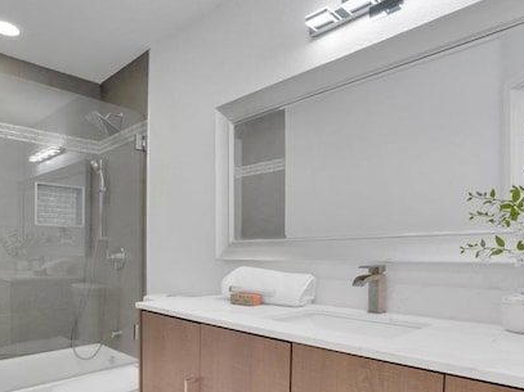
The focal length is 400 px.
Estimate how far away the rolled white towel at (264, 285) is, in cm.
158.4
